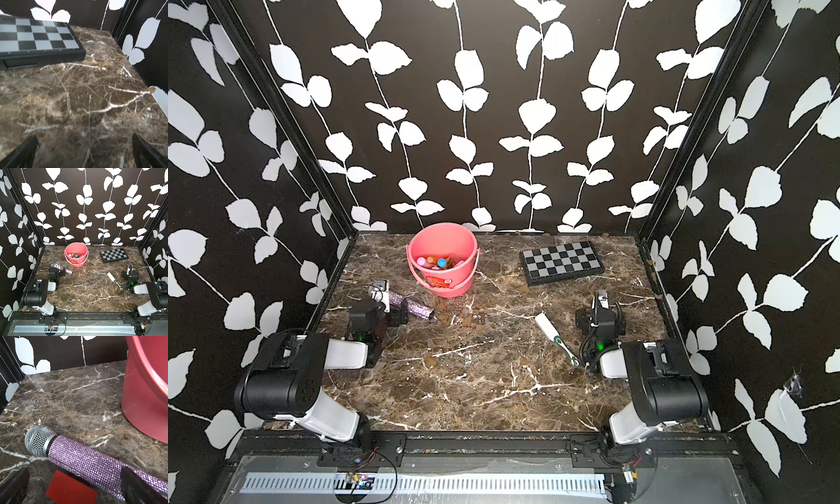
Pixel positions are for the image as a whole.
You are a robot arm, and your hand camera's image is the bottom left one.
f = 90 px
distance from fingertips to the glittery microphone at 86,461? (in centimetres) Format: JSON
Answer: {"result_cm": 2.8}
